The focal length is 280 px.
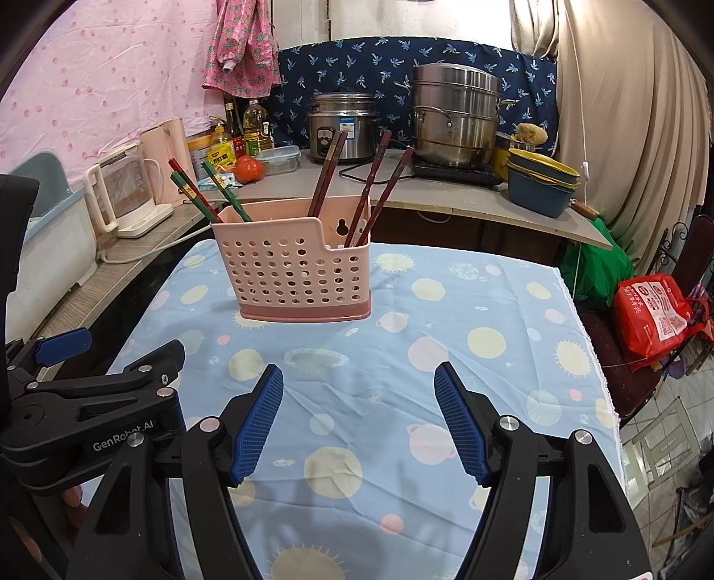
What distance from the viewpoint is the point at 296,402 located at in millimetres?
269

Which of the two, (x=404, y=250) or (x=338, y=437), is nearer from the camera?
(x=338, y=437)

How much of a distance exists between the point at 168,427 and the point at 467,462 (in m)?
0.110

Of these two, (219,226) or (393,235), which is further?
(393,235)

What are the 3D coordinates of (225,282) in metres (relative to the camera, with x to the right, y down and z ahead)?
(-0.228, -0.029, 0.431)

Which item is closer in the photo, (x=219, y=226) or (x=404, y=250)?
(x=219, y=226)

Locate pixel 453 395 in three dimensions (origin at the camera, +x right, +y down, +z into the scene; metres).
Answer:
(0.035, 0.036, 0.095)

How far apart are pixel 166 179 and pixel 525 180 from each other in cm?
93.3

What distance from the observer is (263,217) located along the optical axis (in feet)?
1.086

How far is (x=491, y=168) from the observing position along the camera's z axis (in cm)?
76.1

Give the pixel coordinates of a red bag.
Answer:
(656, 316)

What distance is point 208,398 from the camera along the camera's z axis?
0.266 metres

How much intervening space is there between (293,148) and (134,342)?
2.654 ft

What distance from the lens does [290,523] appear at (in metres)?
0.172

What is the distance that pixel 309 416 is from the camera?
0.256 metres

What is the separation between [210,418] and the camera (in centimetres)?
7.3

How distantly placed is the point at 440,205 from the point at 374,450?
1.781 ft

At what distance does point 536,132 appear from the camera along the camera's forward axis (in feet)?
2.141
